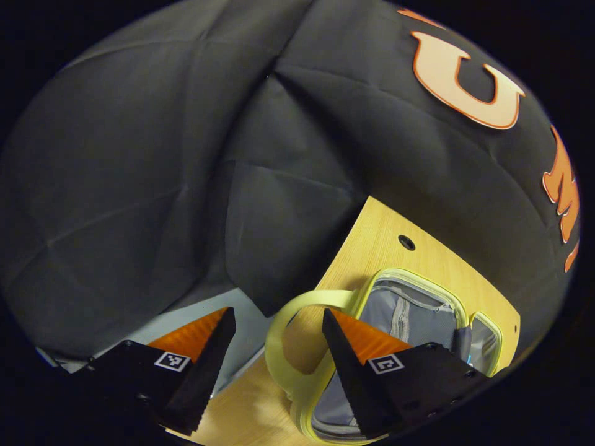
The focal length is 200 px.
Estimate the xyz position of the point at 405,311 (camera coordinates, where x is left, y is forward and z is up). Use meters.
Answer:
(-0.164, 0.238, -0.147)

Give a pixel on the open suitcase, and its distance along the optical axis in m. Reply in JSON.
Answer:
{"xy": [419, 310], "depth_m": 0.247}

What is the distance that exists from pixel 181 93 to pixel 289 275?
31.89 inches

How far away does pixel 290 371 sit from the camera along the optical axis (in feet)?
0.437

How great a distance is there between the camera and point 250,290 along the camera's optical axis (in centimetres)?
93.6

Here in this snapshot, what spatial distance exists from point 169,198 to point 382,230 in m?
0.540

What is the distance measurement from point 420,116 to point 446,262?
17.83 inches

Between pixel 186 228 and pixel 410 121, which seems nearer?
pixel 410 121

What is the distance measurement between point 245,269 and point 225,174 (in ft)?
1.632

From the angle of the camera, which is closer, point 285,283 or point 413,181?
point 413,181

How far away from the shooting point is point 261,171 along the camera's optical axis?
582mm

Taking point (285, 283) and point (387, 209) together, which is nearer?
point (387, 209)

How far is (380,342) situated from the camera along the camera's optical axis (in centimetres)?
8.5

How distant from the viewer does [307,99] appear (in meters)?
0.447

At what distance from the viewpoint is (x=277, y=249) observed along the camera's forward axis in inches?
29.51

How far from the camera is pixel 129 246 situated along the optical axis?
14.30 inches

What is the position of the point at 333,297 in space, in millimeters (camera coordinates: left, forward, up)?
(-44, 216, -98)

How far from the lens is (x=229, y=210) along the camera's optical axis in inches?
26.31
